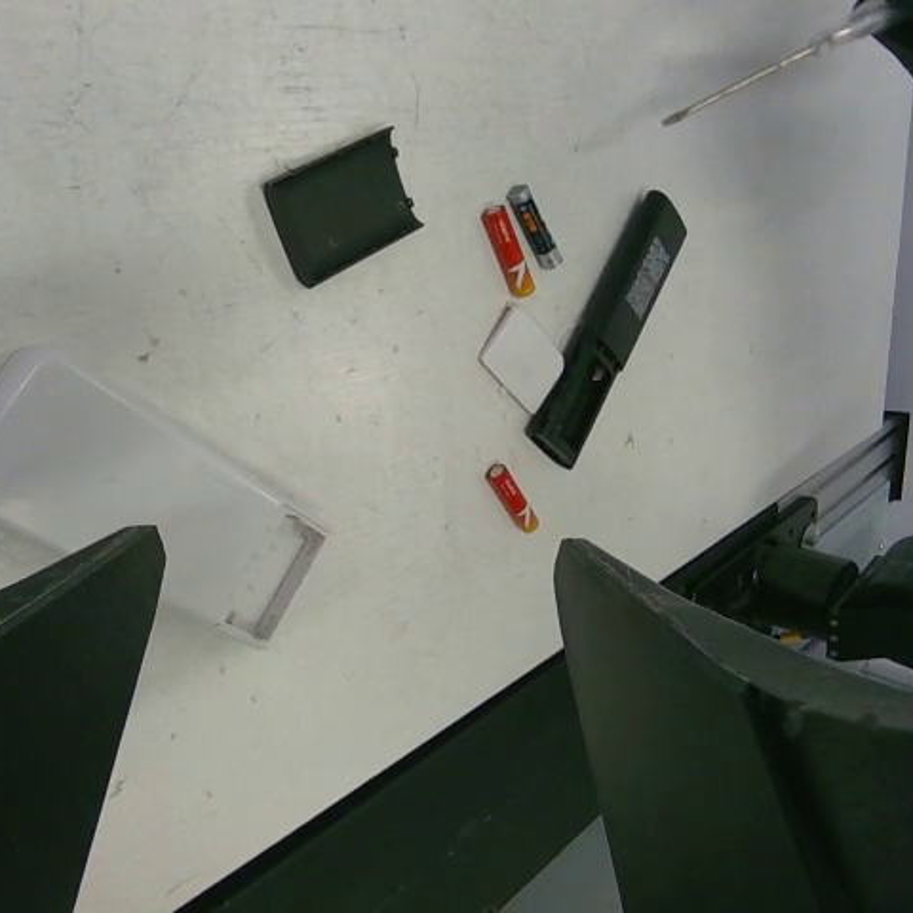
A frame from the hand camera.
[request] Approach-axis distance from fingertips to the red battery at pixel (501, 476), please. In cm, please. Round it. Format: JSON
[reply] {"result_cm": 14}
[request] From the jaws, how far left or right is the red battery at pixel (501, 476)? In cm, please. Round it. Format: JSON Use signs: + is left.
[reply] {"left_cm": -6}
